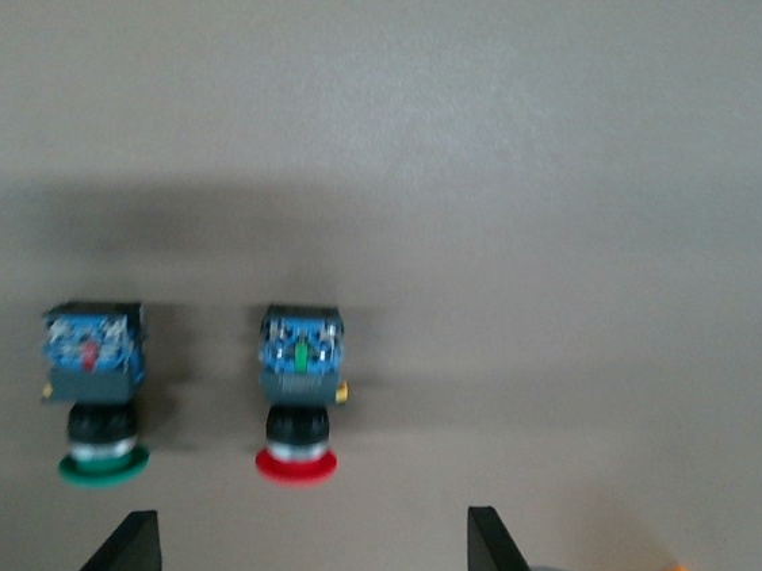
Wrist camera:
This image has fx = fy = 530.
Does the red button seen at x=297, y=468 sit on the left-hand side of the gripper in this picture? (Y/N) Y
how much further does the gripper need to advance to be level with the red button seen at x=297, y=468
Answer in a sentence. The gripper's remaining advance to be level with the red button seen at x=297, y=468 is 0.078 metres.
